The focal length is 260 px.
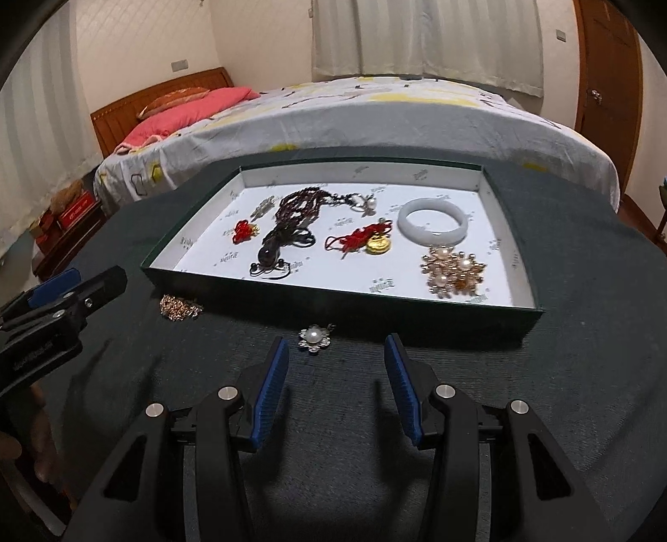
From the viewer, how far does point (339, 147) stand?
1.615 feet

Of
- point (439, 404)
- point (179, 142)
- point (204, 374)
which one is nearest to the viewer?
point (439, 404)

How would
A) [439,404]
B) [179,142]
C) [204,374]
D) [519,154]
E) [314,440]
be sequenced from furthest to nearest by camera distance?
1. [179,142]
2. [519,154]
3. [204,374]
4. [314,440]
5. [439,404]

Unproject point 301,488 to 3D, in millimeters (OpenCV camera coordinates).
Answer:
(-17, 112, 98)

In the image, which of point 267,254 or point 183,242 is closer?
point 267,254

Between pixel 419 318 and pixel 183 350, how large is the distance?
171mm

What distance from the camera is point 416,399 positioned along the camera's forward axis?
7.0 centimetres

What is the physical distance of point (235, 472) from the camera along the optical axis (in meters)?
0.045

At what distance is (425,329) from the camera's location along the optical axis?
0.487 feet

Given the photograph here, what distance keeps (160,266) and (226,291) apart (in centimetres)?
11.3

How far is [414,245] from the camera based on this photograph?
213 millimetres

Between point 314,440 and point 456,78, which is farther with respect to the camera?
point 456,78

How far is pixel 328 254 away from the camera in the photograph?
0.220m

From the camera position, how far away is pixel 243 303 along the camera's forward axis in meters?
0.182

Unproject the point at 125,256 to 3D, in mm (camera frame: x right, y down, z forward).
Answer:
(-306, -24, 290)

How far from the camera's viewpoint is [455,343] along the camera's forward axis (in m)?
0.145

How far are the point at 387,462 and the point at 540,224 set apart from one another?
275 mm

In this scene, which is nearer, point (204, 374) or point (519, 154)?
point (204, 374)

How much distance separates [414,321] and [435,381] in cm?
6.8

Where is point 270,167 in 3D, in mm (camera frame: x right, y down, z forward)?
(-86, -141, 326)

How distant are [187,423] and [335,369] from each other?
0.327ft

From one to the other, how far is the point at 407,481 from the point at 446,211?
0.234m

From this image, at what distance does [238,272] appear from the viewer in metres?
0.220
